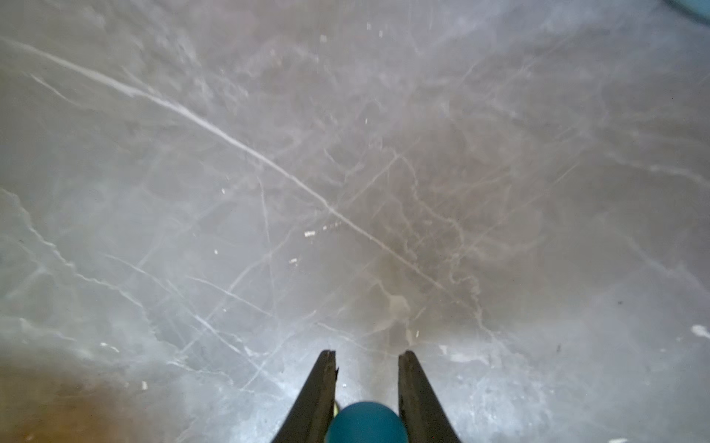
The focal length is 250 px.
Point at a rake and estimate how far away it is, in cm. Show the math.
Position in the image: (365, 421)
Edges: (331, 422), (402, 422)
Apparent size = 402 − 331 = 71 px
Actual size ≈ 1.8 cm
Distance = focal length × actual size ÷ apparent size = 250 × 1.8 ÷ 71 = 6.3 cm
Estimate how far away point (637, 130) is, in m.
0.138
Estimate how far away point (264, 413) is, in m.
0.140
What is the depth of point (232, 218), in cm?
15.1
